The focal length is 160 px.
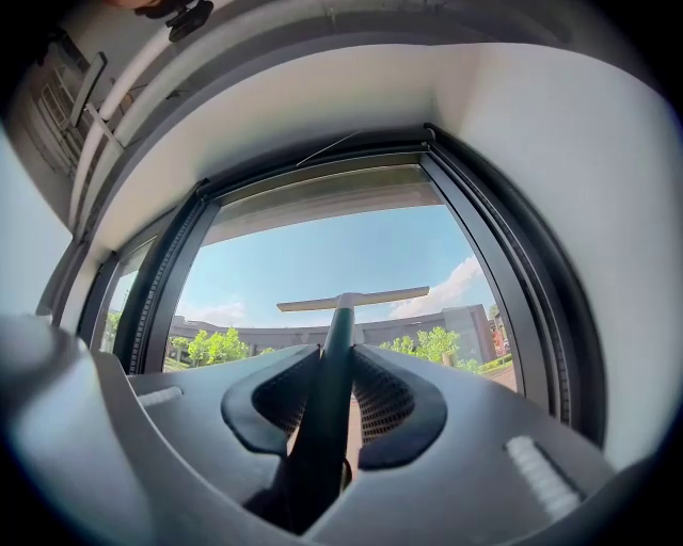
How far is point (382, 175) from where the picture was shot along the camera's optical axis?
1.603 feet

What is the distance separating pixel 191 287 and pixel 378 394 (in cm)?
61.2

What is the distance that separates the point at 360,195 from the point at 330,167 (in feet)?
0.42

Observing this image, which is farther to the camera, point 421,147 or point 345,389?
point 421,147

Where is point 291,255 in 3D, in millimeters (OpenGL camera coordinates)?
(-125, 38, -436)

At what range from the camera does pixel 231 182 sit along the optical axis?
44.4cm

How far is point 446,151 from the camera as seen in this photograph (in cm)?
30.8

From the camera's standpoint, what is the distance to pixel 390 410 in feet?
0.20

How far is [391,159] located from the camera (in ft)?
1.35

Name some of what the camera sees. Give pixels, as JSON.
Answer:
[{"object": "blade", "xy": [352, 300]}]

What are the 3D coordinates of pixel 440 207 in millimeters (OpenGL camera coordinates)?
(290, 174, -394)

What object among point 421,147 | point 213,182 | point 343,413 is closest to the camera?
point 343,413

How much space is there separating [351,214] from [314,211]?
4.81 inches

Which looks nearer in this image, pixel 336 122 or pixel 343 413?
pixel 343 413

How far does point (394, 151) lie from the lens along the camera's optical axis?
1.234 ft

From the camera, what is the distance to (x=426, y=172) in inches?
16.24

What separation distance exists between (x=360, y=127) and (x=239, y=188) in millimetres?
436

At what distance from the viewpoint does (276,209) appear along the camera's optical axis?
0.53 m
